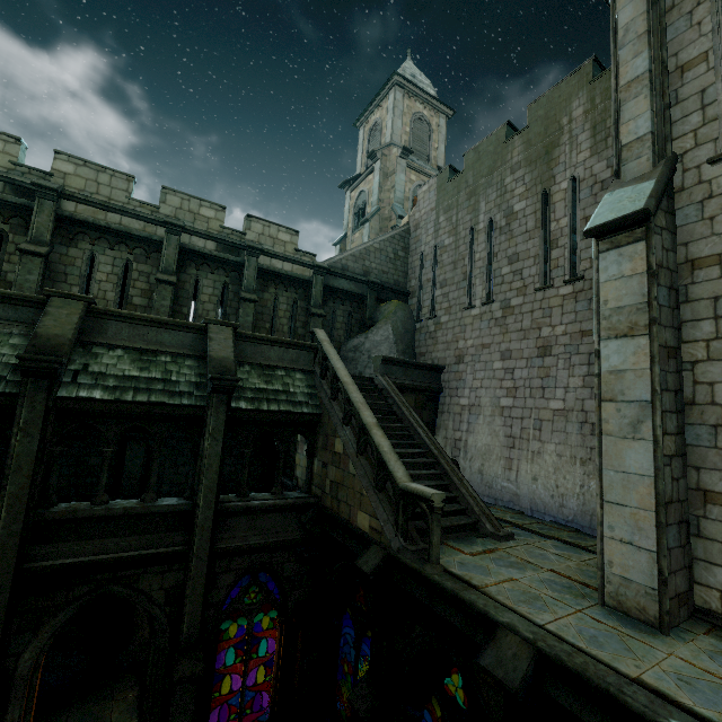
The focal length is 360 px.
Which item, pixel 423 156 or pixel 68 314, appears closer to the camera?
pixel 68 314

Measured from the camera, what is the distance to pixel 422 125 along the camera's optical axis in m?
26.6

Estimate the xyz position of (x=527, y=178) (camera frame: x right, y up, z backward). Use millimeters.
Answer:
(6064, 6640, -13156)

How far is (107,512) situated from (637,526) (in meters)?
10.0

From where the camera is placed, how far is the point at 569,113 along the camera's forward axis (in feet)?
39.6

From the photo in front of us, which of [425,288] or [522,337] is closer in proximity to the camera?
[522,337]

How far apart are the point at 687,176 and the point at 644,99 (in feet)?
5.32

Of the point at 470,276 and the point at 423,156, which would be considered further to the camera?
the point at 423,156

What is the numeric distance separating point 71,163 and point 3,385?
8.43 m

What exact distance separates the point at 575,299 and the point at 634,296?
18.9 ft

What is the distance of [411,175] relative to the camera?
2441cm

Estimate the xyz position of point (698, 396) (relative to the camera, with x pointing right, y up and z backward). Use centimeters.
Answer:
(533, -56, -569)

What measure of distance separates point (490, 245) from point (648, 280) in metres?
9.44

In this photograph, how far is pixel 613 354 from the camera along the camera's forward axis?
5875 mm

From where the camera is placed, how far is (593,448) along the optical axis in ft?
31.2

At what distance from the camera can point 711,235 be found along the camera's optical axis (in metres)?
5.83

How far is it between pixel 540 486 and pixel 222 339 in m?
10.0

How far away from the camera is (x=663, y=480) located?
5230mm

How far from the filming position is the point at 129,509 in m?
8.16

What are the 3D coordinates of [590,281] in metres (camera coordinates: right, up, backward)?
(6.81, 2.36, -10.70)

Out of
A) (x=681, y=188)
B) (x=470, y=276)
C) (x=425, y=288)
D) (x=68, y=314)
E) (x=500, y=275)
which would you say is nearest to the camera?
(x=681, y=188)

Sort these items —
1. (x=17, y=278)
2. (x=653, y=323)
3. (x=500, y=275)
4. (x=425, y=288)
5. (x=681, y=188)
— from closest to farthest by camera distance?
(x=653, y=323), (x=681, y=188), (x=17, y=278), (x=500, y=275), (x=425, y=288)

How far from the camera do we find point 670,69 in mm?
6645
